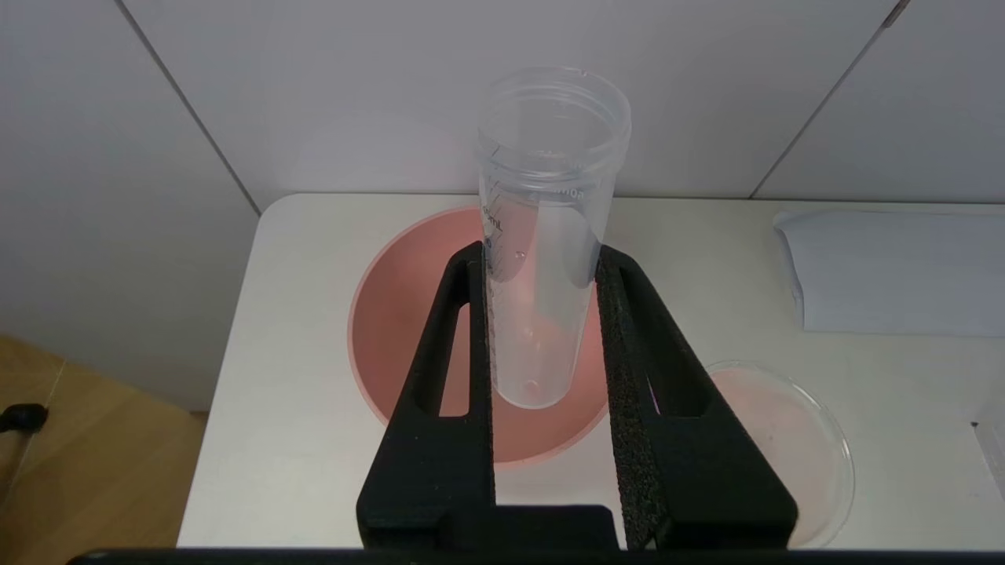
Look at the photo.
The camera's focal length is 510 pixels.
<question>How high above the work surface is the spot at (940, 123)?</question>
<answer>About 8.2 cm.</answer>
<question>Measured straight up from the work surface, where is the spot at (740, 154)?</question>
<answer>About 4.8 cm.</answer>
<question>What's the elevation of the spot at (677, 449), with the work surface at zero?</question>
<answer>About 25.2 cm.</answer>
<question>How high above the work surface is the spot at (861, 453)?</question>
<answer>About 0.0 cm.</answer>
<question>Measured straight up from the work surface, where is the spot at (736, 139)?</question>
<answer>About 6.4 cm.</answer>
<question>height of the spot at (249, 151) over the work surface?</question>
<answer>About 5.4 cm.</answer>
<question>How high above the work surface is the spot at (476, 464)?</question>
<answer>About 25.1 cm.</answer>
